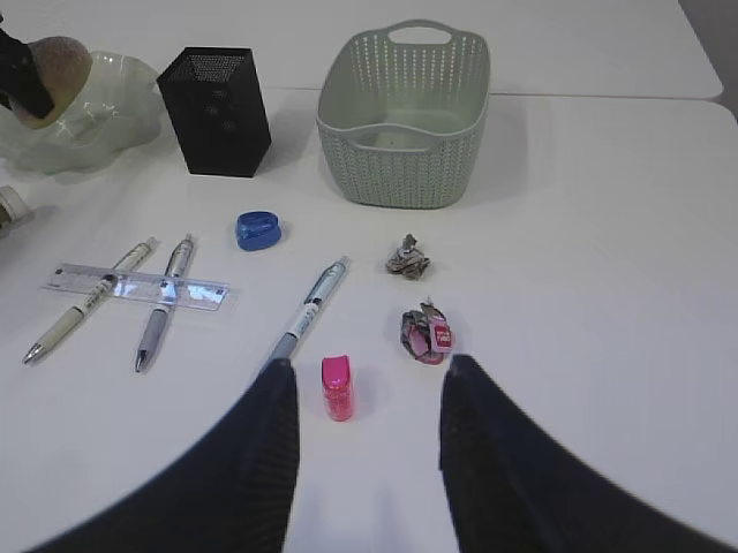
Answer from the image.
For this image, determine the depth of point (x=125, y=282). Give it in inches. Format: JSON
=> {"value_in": 19.4}
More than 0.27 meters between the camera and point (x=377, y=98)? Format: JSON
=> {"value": true}
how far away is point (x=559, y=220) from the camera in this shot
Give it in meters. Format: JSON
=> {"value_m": 0.522}
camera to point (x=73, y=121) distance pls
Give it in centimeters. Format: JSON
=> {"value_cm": 66.4}
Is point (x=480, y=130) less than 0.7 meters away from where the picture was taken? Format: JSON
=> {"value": true}
